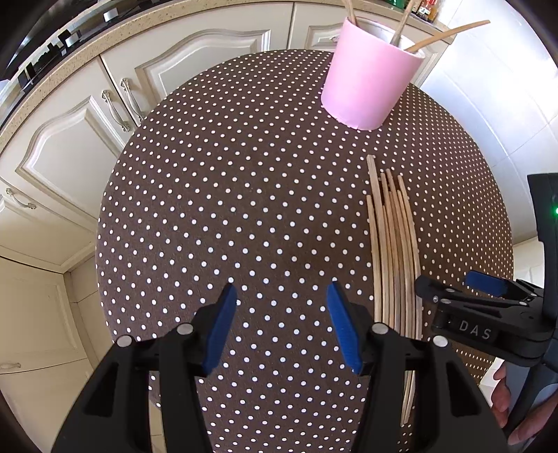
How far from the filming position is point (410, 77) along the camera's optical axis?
0.130 meters

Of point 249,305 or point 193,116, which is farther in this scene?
point 193,116

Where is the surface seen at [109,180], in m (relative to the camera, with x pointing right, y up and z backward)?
(-0.170, 0.052, -0.158)

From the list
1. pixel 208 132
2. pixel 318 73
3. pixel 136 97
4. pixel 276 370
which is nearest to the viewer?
pixel 276 370

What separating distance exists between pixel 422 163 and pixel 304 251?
180 mm

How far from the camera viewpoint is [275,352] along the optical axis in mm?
137

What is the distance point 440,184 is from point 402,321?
0.164 m

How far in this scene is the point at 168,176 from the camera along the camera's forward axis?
165mm

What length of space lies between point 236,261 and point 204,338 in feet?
0.271

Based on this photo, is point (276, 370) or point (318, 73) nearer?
point (276, 370)

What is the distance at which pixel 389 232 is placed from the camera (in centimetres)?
16.6

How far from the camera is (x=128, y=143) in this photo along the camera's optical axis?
170 mm

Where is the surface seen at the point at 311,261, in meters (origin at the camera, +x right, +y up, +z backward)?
(0.022, -0.021, -0.157)

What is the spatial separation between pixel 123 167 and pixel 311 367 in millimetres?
243

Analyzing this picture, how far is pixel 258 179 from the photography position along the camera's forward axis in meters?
0.171

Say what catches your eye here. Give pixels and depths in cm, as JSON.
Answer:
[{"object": "pink cup", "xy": [366, 76], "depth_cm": 13.8}, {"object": "brown polka-dot cloth", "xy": [209, 209], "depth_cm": 16.0}]

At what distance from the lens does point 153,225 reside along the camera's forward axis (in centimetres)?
15.1

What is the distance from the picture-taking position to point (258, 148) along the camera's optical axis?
18.0cm
